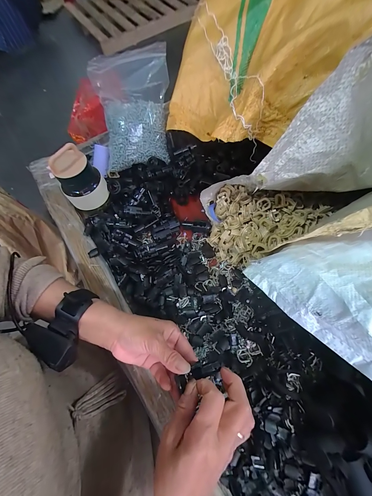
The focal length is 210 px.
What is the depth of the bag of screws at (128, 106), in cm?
40.7
